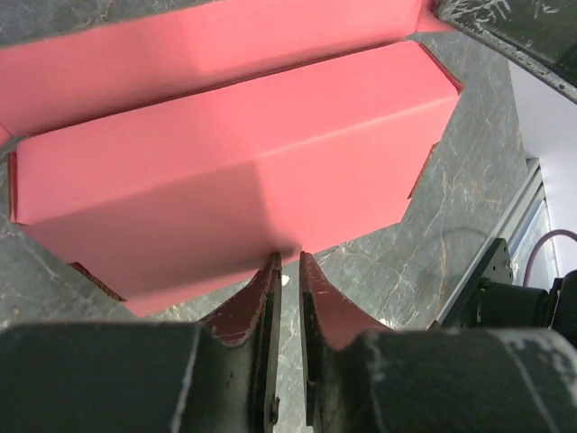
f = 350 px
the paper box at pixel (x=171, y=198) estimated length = 4.7 inches
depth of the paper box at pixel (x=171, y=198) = 3.6 inches
